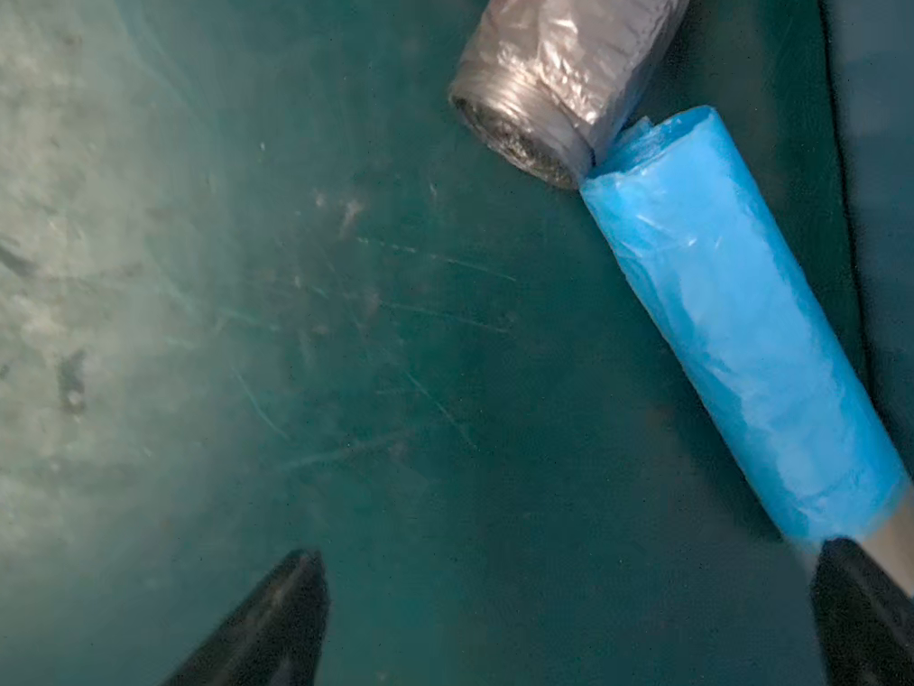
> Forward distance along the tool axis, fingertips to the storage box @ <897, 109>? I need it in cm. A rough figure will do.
13 cm forward.
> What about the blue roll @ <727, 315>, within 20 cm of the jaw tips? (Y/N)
Y.
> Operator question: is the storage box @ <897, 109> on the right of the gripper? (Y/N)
Y.
